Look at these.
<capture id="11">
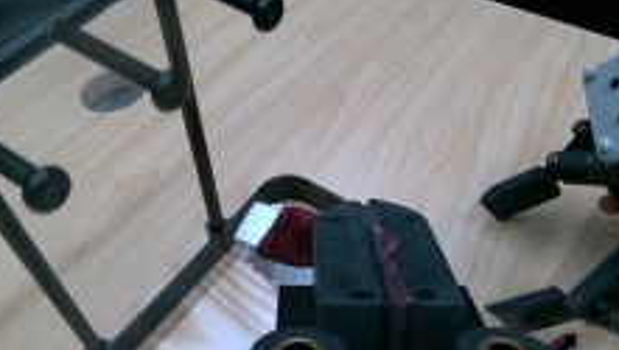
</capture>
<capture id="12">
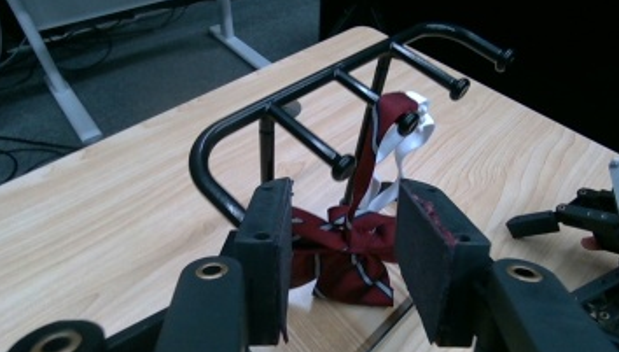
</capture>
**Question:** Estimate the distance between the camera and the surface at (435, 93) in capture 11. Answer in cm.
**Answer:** approximately 44 centimeters

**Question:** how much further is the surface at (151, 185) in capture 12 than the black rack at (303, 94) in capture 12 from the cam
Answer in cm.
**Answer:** approximately 20 centimeters

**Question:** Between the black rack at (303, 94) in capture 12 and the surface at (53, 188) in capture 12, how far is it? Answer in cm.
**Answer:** approximately 32 centimeters

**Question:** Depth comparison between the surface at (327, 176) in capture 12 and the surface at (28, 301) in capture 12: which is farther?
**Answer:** the surface at (327, 176) in capture 12

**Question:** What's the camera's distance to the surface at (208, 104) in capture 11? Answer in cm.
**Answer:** approximately 45 centimeters

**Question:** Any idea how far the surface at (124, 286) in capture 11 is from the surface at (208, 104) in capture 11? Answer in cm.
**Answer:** approximately 16 centimeters

